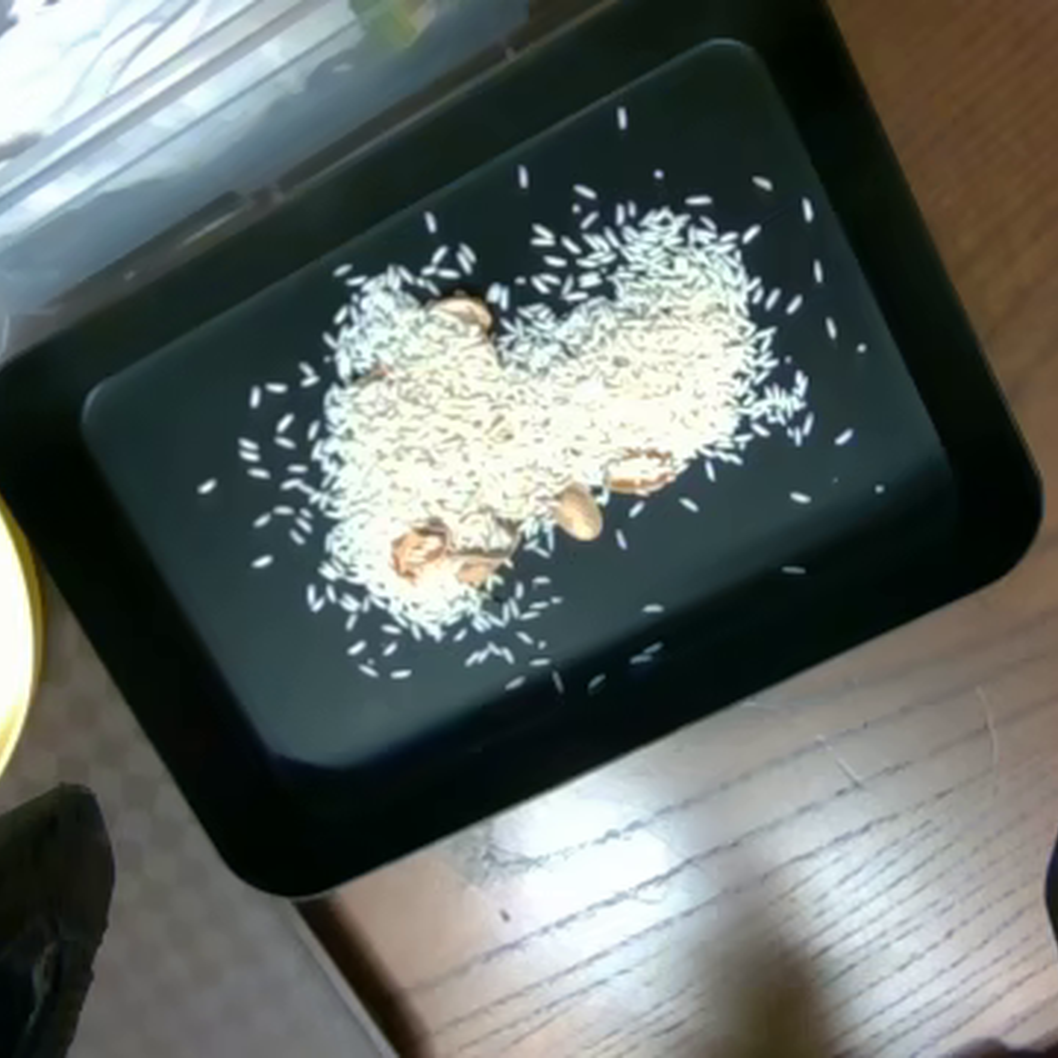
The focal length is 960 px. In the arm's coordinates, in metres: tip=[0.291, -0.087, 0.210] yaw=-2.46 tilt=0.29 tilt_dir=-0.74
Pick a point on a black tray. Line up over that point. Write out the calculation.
Black tray: at (336, 765)
Where the gripper would land: (600, 539)
Offset right in the picture ≈ -0.092 m
Offset up in the picture ≈ -0.083 m
Picture right, in the arm's axes = (cos(yaw), sin(yaw)) = (cos(-2.46), sin(-2.46)) = (-0.777, -0.630)
Picture up, in the arm's axes = (-sin(yaw), cos(yaw)) = (0.630, -0.777)
Move = offset right × picture right + offset up × picture up = -0.092 × (-0.777, -0.630) + (-0.083) × (0.630, -0.777) = (0.019, 0.122) m
Target = tip + move = (0.291, -0.087) + (0.019, 0.122) = (0.310, 0.035) m
Length of the move = √(0.019² + 0.122²) = 0.123 m
Lined up to begin with (within 0.02 m)? 0.123 ≥ 0.02, so no
